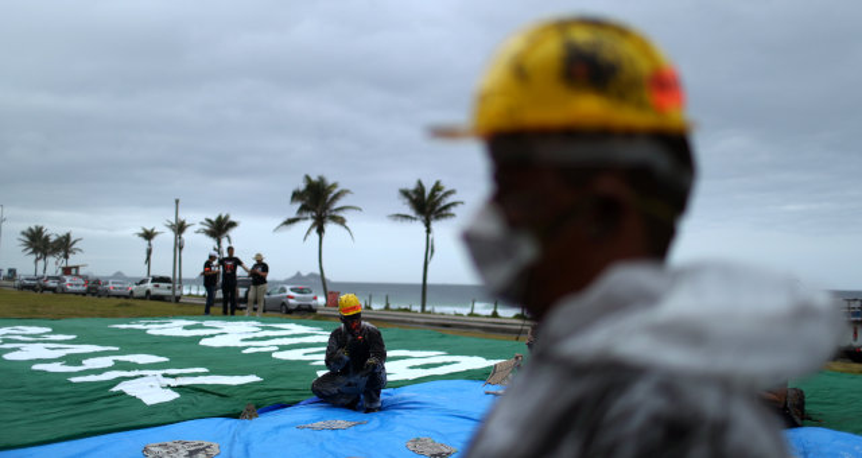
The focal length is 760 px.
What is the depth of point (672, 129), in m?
0.849
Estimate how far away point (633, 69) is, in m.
0.843
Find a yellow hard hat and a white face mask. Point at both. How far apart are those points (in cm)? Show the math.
Yellow hard hat: at (578, 82), depth ≈ 83.5 cm
White face mask: at (500, 252), depth ≈ 86.6 cm
Difference across the image ≈ 20.6 cm
Depth difference = 86.6 − 83.5 = 3.1 cm
Distance = √(difference across the image² + depth difference²) = √(20.6² + 3.1²) = 20.8 cm
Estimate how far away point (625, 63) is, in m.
0.841
